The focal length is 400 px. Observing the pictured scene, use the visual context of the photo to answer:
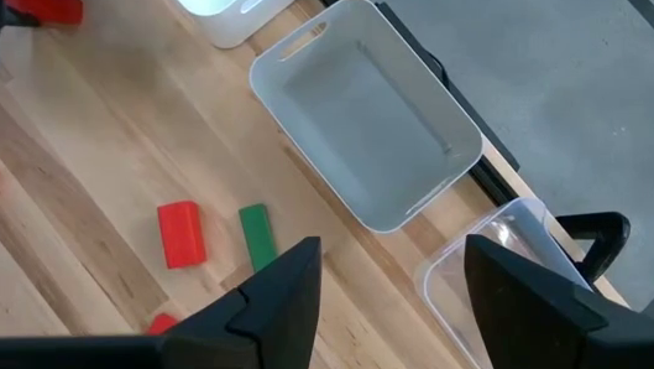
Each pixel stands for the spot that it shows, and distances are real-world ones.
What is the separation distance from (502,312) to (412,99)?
0.369 meters

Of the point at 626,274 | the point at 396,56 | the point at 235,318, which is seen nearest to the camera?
the point at 235,318

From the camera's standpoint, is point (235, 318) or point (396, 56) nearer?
point (235, 318)

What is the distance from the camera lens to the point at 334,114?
0.438 m

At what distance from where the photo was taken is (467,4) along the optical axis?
1.415 metres

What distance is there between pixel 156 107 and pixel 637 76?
66.23 inches

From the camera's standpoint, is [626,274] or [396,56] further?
[626,274]

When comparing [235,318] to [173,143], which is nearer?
[235,318]

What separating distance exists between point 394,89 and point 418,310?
241mm

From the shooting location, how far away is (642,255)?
1.287 meters

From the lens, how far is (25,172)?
0.422m

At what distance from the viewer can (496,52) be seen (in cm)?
138.8

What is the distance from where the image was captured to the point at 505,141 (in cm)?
133.9

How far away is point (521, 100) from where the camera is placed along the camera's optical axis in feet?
4.467

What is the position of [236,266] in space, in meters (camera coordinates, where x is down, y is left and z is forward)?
(0.083, 0.090, 0.416)

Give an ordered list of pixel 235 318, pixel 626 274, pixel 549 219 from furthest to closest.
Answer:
pixel 626 274, pixel 549 219, pixel 235 318

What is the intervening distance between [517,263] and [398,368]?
0.375 metres

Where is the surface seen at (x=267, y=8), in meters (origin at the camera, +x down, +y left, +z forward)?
(-0.185, 0.061, 0.426)

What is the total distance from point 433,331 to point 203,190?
0.284 meters

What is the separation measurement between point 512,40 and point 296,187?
1.312 m

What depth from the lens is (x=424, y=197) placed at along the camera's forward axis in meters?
0.394

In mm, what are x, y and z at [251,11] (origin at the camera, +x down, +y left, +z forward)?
(-173, 74, 406)

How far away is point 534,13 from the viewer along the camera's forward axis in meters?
1.419
